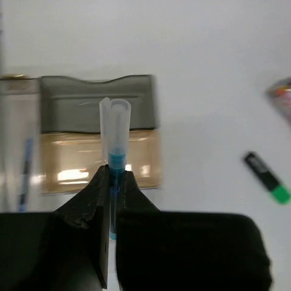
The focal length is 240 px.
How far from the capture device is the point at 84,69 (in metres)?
0.385

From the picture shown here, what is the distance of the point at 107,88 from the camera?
0.372 m

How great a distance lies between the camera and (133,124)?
0.393 meters

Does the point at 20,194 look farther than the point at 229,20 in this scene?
No

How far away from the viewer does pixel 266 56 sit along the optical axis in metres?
0.450

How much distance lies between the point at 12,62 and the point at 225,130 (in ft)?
1.223

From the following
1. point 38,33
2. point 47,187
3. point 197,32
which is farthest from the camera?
point 197,32

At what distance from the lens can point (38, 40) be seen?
0.374 m

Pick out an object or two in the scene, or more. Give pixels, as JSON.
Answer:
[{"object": "clear cap", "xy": [114, 130]}]

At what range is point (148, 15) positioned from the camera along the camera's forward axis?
413mm

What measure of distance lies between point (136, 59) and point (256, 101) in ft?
0.746

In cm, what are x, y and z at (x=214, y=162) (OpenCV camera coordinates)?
(11.8, 2.9, 41.7)

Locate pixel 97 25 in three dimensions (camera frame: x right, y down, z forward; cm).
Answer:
(-8.0, -20.2, 39.5)

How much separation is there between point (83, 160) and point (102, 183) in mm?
274

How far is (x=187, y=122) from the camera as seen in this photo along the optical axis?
0.413 metres

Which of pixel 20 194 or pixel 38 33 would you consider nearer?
pixel 20 194

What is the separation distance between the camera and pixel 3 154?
13.87 inches

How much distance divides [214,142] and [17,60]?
13.95 inches
